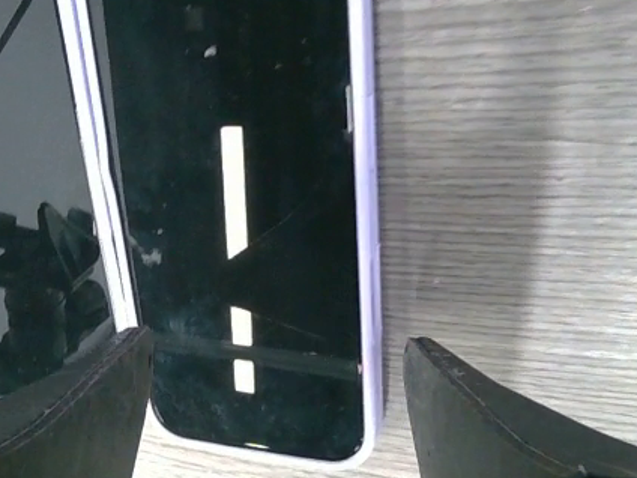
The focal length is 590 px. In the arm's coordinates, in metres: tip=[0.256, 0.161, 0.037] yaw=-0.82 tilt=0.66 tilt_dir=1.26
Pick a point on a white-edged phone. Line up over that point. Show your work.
White-edged phone: at (226, 29)
Spot straight below the gripper: (291, 331)
Error right in the picture ≈ -0.017 m
Error up in the picture ≈ 0.076 m
Picture right, in the arm's axes = (cos(yaw), sin(yaw)) = (cos(-0.82), sin(-0.82)) = (0.682, -0.731)
Picture up, in the arm's axes = (-sin(yaw), cos(yaw)) = (0.731, 0.682)
Move = error right × picture right + error up × picture up = -0.017 × (0.682, -0.731) + 0.076 × (0.731, 0.682) = (0.044, 0.064) m
Target = tip + move = (0.256, 0.161) + (0.044, 0.064) = (0.300, 0.225) m
Distance to move = √(0.044² + 0.064²) = 0.078 m
Lined up before moving (within 0.02 m)? 0.078 ≥ 0.02, so no
